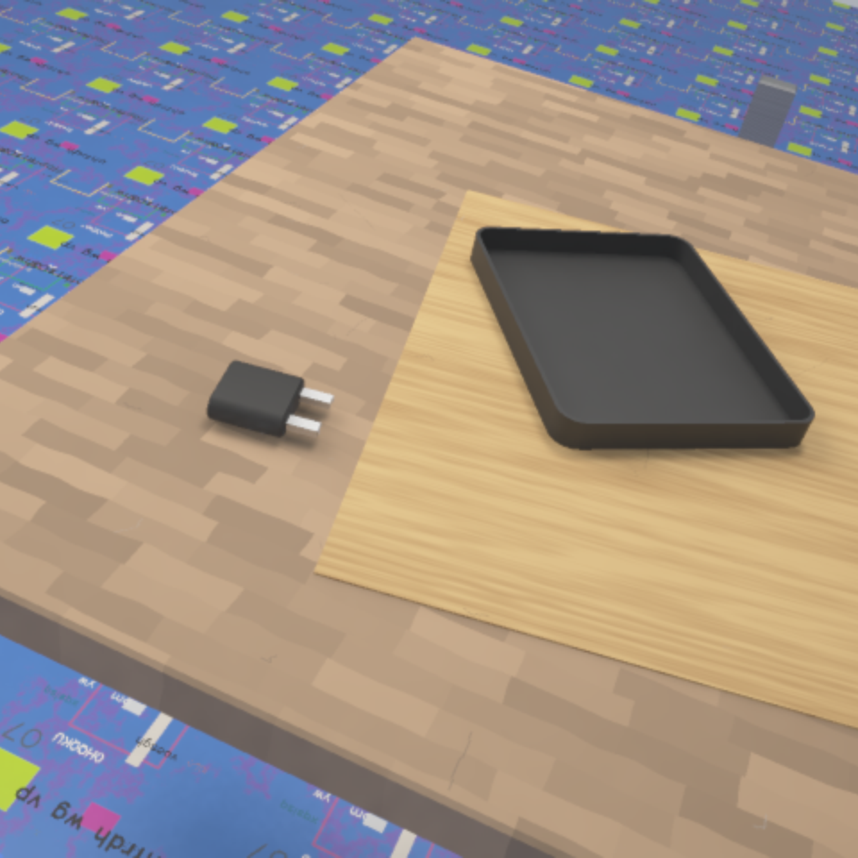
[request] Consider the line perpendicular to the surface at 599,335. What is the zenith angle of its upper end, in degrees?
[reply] About 0°
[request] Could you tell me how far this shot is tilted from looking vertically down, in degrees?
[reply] About 51°
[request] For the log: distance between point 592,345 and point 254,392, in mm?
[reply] About 198 mm
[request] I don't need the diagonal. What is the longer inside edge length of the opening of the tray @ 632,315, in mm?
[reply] About 177 mm
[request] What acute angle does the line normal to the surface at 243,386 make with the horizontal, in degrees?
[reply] About 90°
